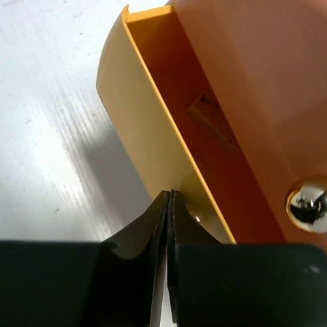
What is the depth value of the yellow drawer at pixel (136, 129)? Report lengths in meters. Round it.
About 0.16m.
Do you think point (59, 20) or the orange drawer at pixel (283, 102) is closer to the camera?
The orange drawer at pixel (283, 102), it seems.
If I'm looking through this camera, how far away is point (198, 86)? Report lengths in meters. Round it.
The camera is 0.19m from point (198, 86).
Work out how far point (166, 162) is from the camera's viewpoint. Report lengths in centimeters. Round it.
14cm, roughly.
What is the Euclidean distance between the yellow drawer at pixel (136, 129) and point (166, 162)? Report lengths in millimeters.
That's roughly 31mm.
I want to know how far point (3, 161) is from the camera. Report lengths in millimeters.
Maybe 251mm.
